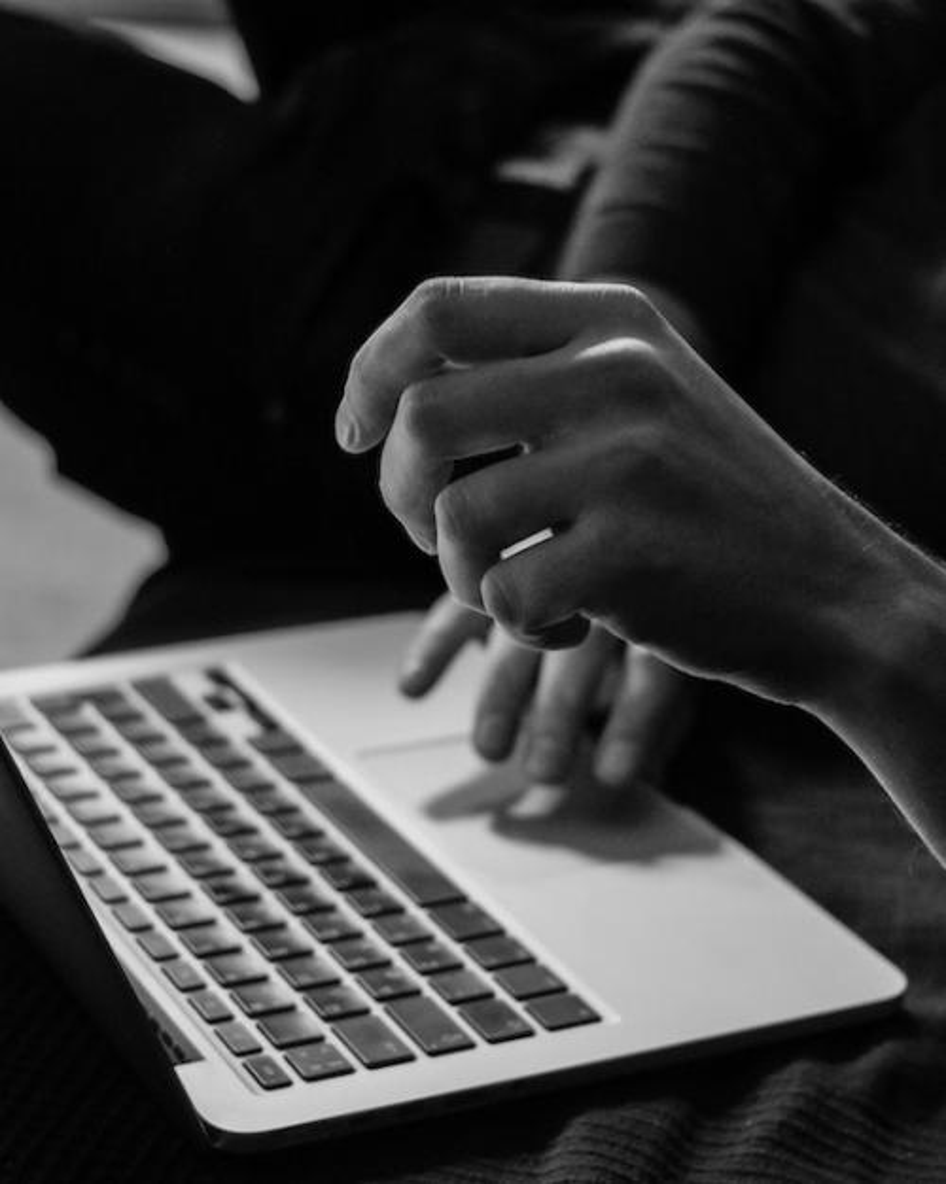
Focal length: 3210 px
the trackpad at column 530, row 816 major axis length	122 millimetres.
